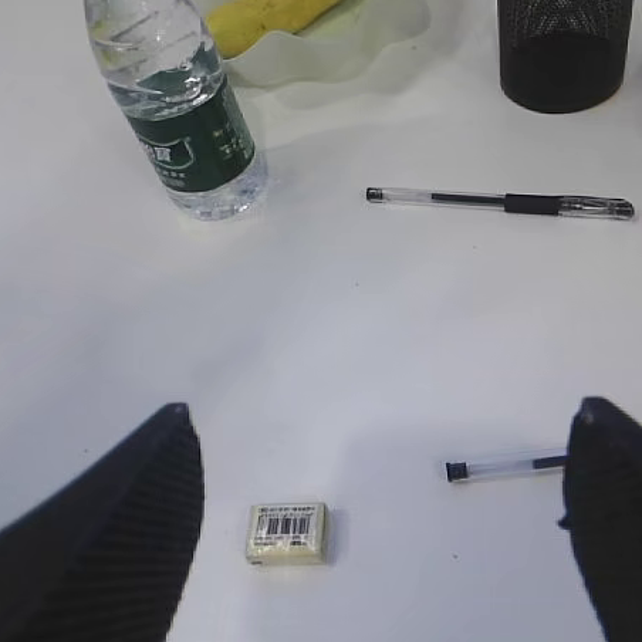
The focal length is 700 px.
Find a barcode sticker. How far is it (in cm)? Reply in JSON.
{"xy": [286, 533], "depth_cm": 28.7}
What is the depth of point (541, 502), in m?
0.29
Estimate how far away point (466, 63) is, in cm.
49.4
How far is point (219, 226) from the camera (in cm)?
42.7
